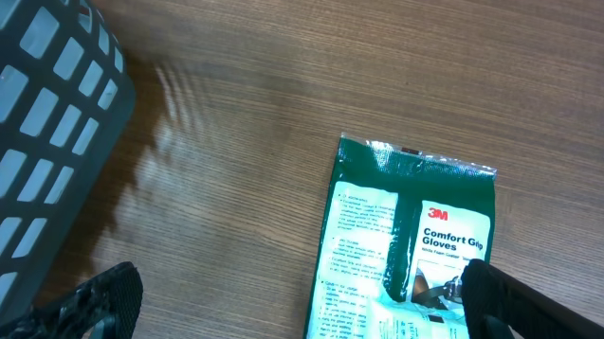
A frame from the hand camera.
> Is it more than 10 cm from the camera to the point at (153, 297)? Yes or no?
yes
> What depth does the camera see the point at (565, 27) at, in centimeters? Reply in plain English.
Relative to the camera, the point at (565, 27) sits at a depth of 30.5 cm.
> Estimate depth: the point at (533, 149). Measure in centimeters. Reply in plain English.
From the lens, the point at (533, 149) is about 27.6 cm away.
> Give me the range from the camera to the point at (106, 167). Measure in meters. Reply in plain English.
Relative to the camera, the point at (106, 167) sits at a depth of 0.263 m.
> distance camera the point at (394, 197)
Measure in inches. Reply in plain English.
Measured from the camera, the point at (394, 197) is 9.8 in away.
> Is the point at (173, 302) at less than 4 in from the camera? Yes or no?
no
